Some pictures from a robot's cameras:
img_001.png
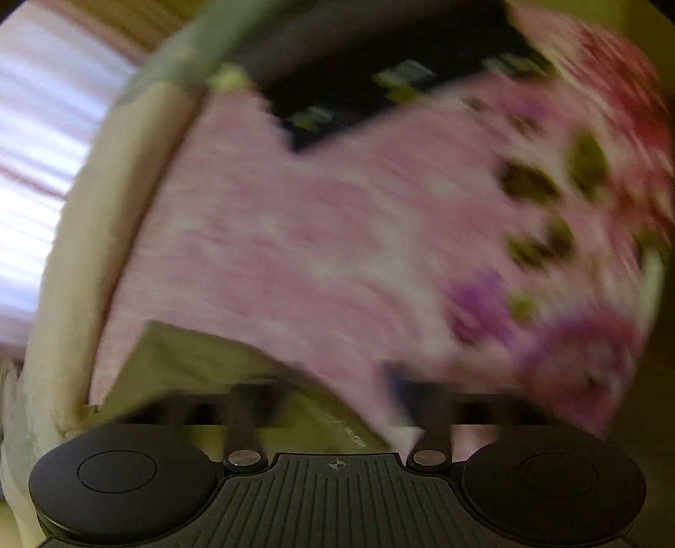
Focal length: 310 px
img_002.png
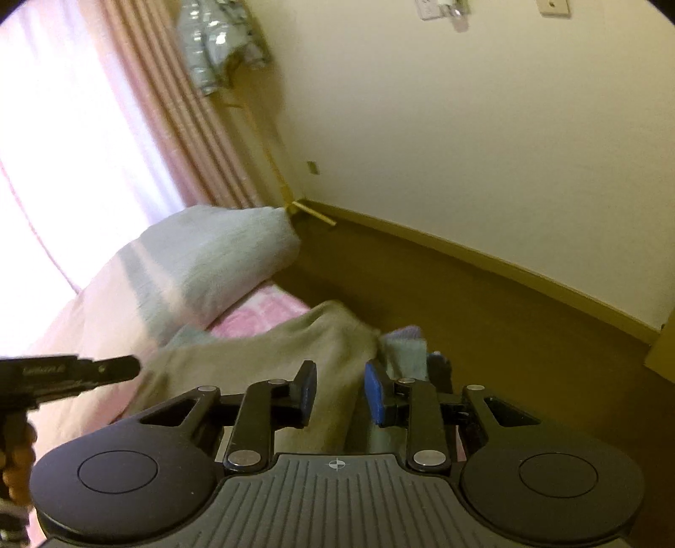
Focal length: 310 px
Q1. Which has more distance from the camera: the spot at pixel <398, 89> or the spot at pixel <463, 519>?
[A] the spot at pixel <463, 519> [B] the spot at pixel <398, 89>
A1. B

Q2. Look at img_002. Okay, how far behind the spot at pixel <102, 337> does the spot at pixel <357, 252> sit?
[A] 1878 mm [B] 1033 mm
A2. B

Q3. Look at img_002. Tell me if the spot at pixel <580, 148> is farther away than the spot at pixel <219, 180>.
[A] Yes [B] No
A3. B

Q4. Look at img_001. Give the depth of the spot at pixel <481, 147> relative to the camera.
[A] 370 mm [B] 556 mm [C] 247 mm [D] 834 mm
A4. C

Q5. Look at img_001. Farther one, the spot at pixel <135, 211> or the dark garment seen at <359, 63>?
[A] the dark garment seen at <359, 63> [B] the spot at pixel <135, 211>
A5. B

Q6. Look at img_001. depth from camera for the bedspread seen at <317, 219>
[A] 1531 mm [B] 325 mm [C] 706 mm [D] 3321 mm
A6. B

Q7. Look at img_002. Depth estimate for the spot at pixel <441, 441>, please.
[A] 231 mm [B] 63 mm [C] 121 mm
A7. B

